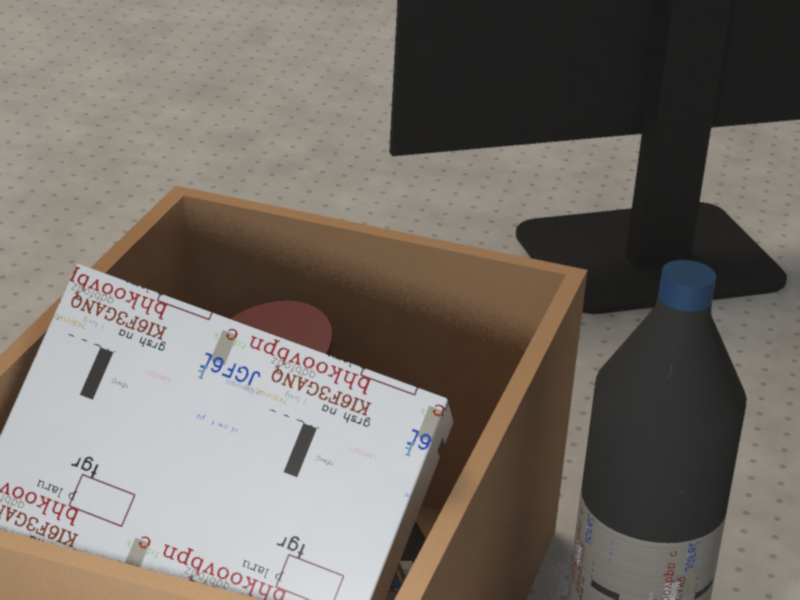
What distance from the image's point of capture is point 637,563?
101.1 centimetres

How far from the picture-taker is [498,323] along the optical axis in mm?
1172

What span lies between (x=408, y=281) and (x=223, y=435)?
0.953 feet

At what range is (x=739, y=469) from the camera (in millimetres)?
1334

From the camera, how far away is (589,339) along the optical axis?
1489 mm

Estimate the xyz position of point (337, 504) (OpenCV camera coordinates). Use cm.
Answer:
(-3.3, 10.8, 90.6)

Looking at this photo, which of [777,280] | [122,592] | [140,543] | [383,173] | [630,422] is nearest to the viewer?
[122,592]

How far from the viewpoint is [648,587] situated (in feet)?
3.340

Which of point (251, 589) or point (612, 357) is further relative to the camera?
point (612, 357)

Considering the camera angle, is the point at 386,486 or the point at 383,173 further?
the point at 383,173

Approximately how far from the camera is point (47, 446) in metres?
0.927

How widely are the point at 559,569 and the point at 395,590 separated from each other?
25.7 centimetres

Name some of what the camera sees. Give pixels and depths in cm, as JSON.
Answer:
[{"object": "bottle", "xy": [660, 453], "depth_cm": 97.0}]

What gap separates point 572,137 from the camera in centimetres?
151.9

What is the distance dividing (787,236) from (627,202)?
6.32 inches

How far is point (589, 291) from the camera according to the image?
1541mm

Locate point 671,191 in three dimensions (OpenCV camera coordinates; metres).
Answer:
(0.245, -0.098, 1.549)

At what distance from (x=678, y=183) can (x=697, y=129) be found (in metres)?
0.054
